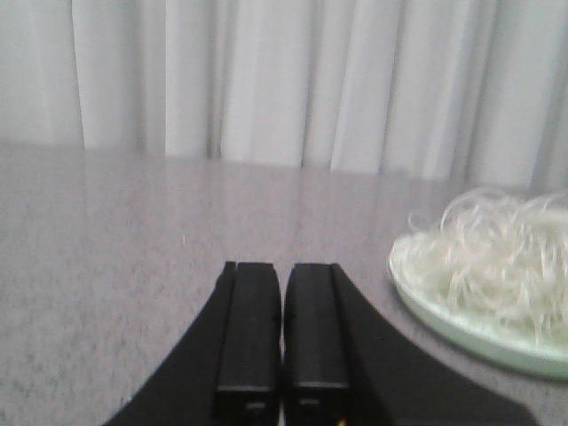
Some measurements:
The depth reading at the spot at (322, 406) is 77 millimeters.
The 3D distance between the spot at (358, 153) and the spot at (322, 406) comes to 657 millimeters.
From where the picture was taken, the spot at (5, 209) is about 465 millimeters away.
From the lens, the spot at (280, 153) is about 726 millimeters away.
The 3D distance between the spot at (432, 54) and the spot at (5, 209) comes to 614 millimeters.
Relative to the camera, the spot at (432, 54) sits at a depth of 681 millimeters.
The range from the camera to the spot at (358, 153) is 716 millimeters.
